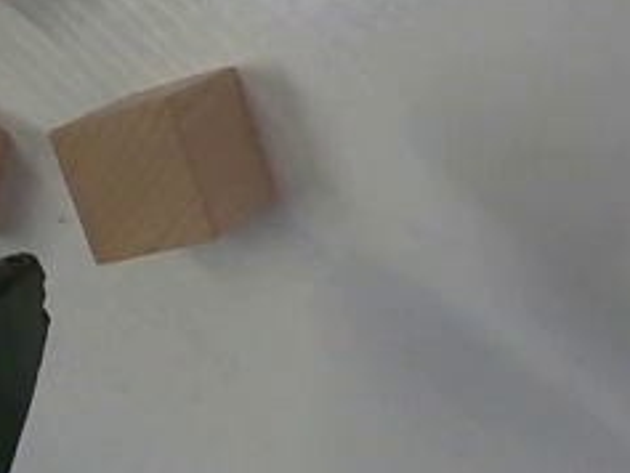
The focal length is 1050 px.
Question: Estimate the camera's range to the blank-faced block at 163,163. [mm] Tell me briefly.
Answer: Roughly 203 millimeters from the viewpoint.

